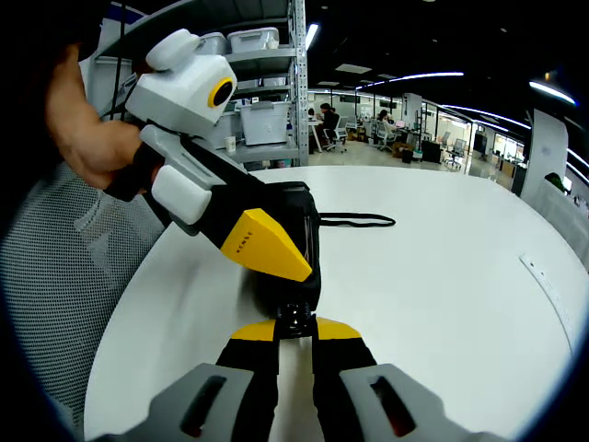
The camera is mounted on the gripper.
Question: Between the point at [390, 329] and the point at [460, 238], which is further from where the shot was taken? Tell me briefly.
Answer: Farther: the point at [460, 238]

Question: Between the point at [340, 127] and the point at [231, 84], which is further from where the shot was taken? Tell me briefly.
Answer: Farther: the point at [340, 127]

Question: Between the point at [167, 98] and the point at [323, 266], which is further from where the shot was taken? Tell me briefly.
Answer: Farther: the point at [323, 266]

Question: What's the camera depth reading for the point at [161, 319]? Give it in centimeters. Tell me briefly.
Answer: 12.9 centimetres, roughly.

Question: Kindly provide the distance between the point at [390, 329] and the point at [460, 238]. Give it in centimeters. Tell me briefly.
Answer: About 20.1 centimetres, straight-line.

